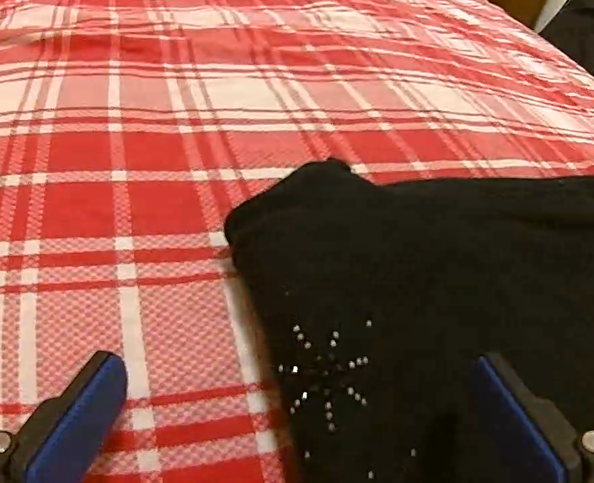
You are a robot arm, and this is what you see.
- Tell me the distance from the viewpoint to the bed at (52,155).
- 17.3 centimeters
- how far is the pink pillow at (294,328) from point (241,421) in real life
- No pink pillow in view
